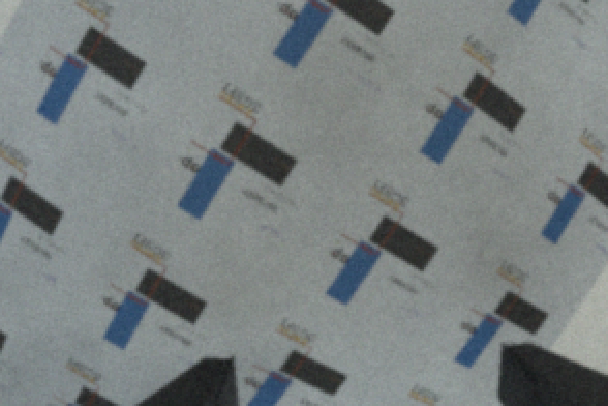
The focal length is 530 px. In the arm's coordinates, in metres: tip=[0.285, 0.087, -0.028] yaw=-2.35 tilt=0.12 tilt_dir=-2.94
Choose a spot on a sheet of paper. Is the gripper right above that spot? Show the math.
Sheet of paper: pixel (319, 121)
Spot straight below the gripper: (345, 313)
Error right in the picture ≈ -0.007 m
Error up in the picture ≈ 0.059 m
Picture right, in the arm's axes = (cos(yaw), sin(yaw)) = (cos(-2.35), sin(-2.35)) = (-0.703, -0.711)
Picture up, in the arm's axes = (-sin(yaw), cos(yaw)) = (0.711, -0.703)
Move = error right × picture right + error up × picture up = -0.007 × (-0.703, -0.711) + 0.059 × (0.711, -0.703) = (0.047, -0.036) m
New position = tip + move = (0.285, 0.087) + (0.047, -0.036) = (0.332, 0.051) m
Distance to move = √(0.047² + (-0.036)²) = 0.059 m
Lined up (within 0.02 m)? 0.059 ≥ 0.02, so no
